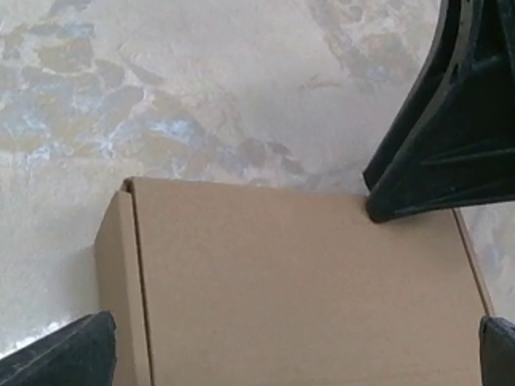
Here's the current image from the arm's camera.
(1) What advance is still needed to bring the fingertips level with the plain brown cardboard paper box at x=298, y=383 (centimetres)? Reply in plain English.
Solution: 3.5 centimeters or so.
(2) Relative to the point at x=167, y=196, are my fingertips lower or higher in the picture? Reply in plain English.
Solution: The fingertips are lower in the picture.
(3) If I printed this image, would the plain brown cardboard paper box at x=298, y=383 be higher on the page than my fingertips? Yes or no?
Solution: No.
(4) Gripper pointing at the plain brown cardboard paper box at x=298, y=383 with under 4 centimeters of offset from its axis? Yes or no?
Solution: no
